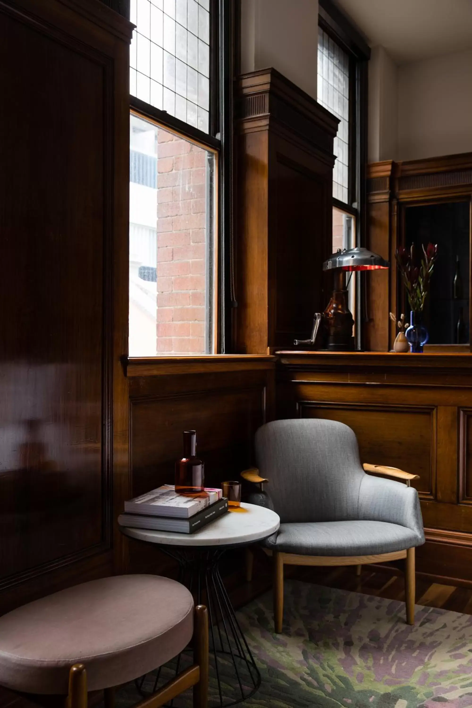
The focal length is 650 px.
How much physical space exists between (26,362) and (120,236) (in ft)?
2.04

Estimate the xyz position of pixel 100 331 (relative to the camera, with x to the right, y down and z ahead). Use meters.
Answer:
(-0.46, -0.07, 2.21)

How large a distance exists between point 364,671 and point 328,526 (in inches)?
24.5

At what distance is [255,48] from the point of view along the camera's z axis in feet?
11.4

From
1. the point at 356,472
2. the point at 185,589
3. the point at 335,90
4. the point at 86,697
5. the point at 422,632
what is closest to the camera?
the point at 86,697

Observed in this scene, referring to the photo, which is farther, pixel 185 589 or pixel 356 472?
pixel 356 472

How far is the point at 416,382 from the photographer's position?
3.25 meters

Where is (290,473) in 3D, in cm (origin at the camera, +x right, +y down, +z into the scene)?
(25, 55, 303)

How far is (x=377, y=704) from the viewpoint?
206 cm

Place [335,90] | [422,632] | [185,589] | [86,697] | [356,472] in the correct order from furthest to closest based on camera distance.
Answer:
[335,90] > [356,472] > [422,632] > [185,589] > [86,697]

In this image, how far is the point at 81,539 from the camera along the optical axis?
7.00ft

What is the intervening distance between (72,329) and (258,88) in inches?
78.0

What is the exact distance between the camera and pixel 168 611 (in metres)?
1.67

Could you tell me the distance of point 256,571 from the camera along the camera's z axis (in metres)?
3.20

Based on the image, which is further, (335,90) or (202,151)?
(335,90)

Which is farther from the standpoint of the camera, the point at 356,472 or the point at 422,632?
the point at 356,472

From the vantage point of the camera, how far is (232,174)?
3.46 meters

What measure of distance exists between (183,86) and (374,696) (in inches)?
107

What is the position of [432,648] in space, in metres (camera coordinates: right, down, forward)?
(0.74, 1.11, 2.46)

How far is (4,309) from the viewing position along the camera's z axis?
1.83m

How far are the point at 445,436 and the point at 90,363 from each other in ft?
6.13

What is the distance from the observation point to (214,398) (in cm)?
296

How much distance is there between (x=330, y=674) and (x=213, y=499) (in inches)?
29.3
